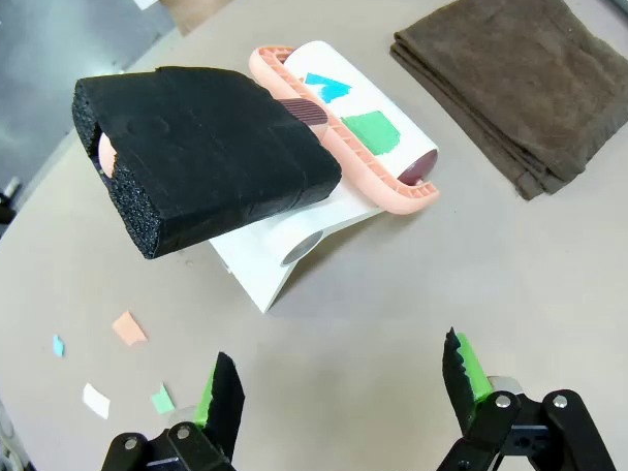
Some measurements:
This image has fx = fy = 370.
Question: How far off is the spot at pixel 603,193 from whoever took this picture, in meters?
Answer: Close to 0.217 meters.

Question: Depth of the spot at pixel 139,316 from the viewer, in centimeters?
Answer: I'd say 25.8 centimeters.

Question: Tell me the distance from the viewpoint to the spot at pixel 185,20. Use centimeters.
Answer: 37.0 centimeters.

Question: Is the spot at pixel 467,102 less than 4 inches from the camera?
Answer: no

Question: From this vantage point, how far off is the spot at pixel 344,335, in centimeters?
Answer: 23.2 centimeters from the camera.

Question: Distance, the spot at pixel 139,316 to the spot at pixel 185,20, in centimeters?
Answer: Best guess: 33.4 centimeters.

